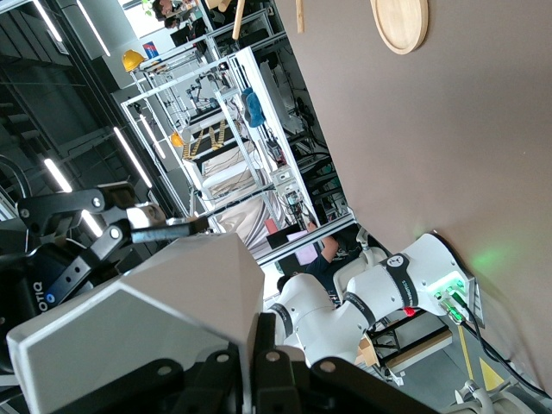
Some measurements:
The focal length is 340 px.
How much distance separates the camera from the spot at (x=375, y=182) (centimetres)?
~102.9 cm
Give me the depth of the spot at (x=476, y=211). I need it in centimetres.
~60.3 cm
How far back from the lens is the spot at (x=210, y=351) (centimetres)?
~15.6 cm
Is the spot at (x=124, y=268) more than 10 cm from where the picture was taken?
yes
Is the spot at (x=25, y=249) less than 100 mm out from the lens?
no
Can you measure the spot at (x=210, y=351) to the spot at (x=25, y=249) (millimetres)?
~156 mm
